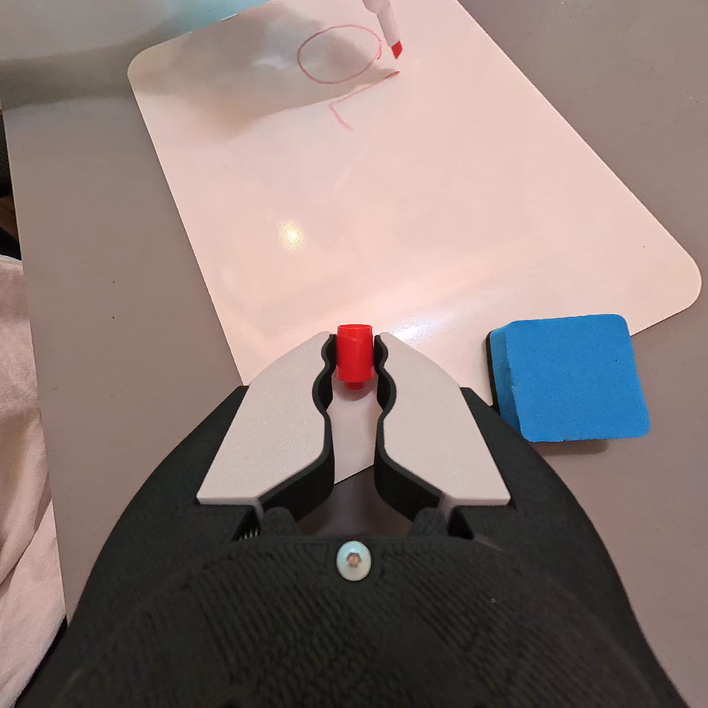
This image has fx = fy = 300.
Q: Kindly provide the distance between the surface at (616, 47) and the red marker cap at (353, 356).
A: ~0.269 m
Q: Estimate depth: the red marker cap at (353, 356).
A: ~0.124 m
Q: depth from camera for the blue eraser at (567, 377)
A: ~0.118 m
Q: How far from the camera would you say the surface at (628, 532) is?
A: ~0.123 m
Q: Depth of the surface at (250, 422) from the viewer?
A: ~0.082 m
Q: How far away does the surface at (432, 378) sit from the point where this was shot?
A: ~0.099 m
